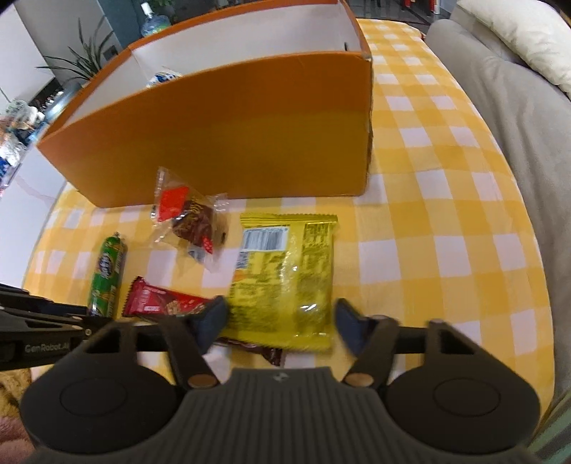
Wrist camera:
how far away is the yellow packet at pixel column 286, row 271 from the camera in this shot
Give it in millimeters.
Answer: Maybe 160 mm.
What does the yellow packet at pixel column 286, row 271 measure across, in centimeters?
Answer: Close to 6.2 cm.
